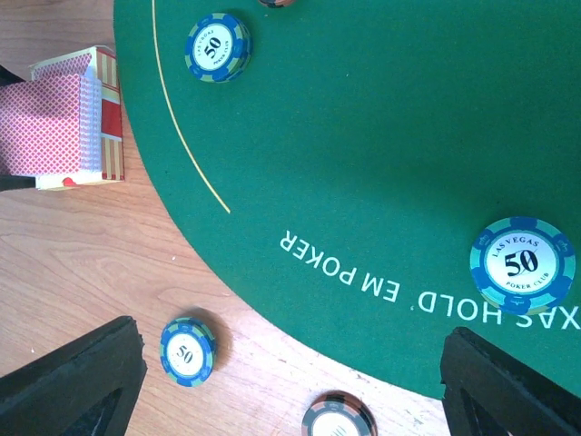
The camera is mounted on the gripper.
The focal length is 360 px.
From the camera's viewpoint, on which side of the dark chip @ x=338, y=420 is the deck @ x=56, y=126 not located: left or right?
=> right
If the deck @ x=56, y=126 and the dark chip @ x=338, y=420 were both pushed leftward across the camera's view, which of the deck @ x=56, y=126 or the dark chip @ x=338, y=420 would be in the lead?
=> the deck
If the robot collected items in top-down order as shown in the photo, which of the deck @ x=56, y=126 or the dark chip @ x=338, y=420 would be collected earlier?
=> the deck
